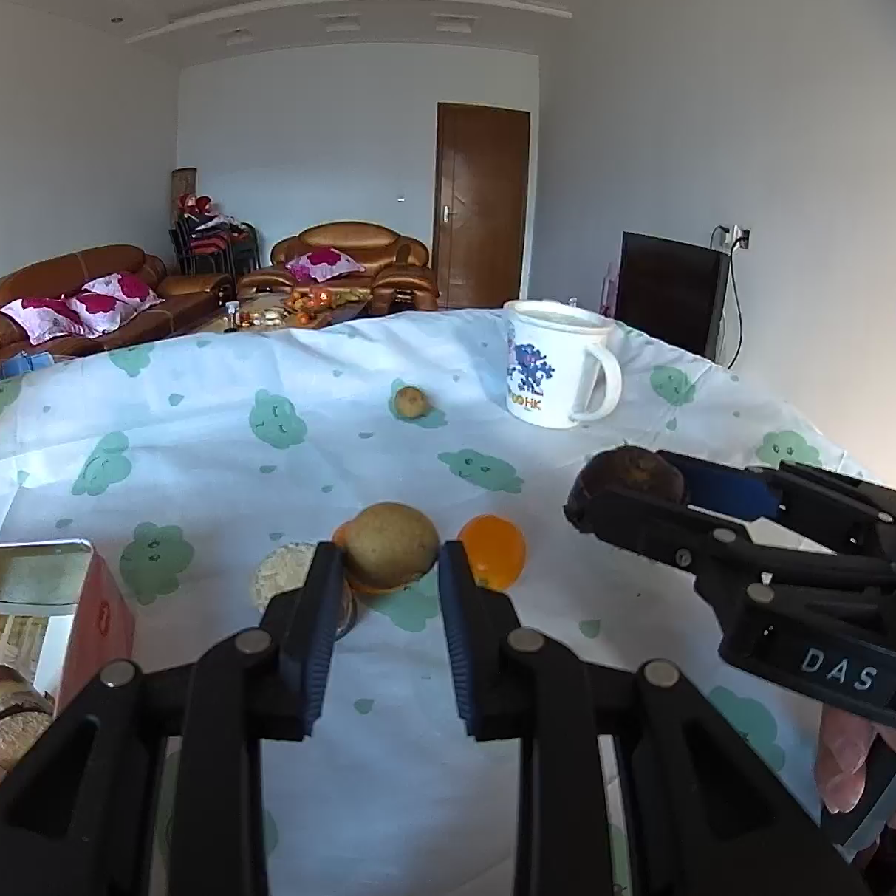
Input: Could the robot's hand less easily wrap fully around the yellow-brown round fruit at (392, 544) than around the white mug?
Output: no
Input: If someone looked at this image through the back of the sheet, on which side of the white mug would they see the yellow-brown round fruit at (392, 544), right or left?
Output: right
Input: If you moved each item into the custom-cut foam slot meant for the other, which would refuse to go in, the white mug or the yellow-brown round fruit at (392, 544)?
Output: the white mug
Input: From the camera's view, does putting your hand on the left side of the white mug and pushing move the white mug toward the yellow-brown round fruit at (392, 544)?
Output: no
Input: Suppose a haze effect is added that grows stronger toward the top of the picture; which of the yellow-brown round fruit at (392, 544) or the white mug looks hazier?
Output: the white mug
